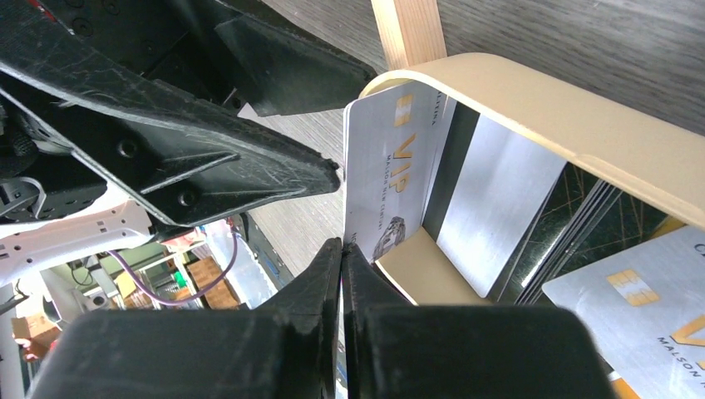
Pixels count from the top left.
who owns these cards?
Can't tell from the photo.
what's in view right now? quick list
Silver cards with gold print, a beige curved-rim holder, black gripper fingers, part of a white robot arm and a cluttered background.
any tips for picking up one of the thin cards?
Grip it lightly by the edges, don't bend it.
Is the white card near <387, 174> further back in the scene than the point near <532, 100>? Yes or no?
yes
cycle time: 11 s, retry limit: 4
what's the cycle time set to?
The cycle time is 11 s.
